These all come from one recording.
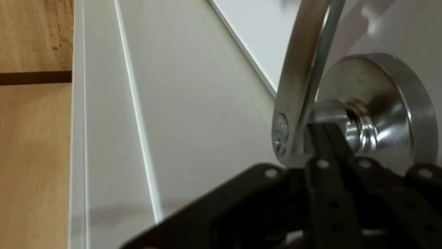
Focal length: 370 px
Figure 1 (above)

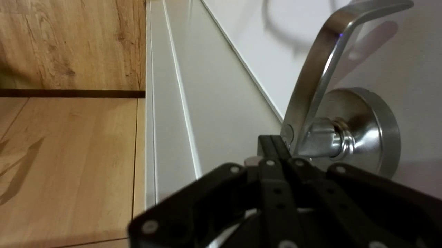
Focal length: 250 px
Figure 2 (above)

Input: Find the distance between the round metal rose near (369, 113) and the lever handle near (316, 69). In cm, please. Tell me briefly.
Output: The distance is about 5.7 cm.
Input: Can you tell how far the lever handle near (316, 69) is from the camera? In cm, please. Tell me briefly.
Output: The depth is 16.6 cm.
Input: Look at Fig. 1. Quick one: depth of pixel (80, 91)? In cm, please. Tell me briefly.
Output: I'd estimate 33.0 cm.
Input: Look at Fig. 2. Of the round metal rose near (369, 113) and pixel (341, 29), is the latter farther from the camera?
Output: No
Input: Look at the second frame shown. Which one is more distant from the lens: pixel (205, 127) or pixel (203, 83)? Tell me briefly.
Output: Pixel (203, 83) is further.
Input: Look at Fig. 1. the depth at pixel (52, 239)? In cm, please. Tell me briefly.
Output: About 70.1 cm from the camera.
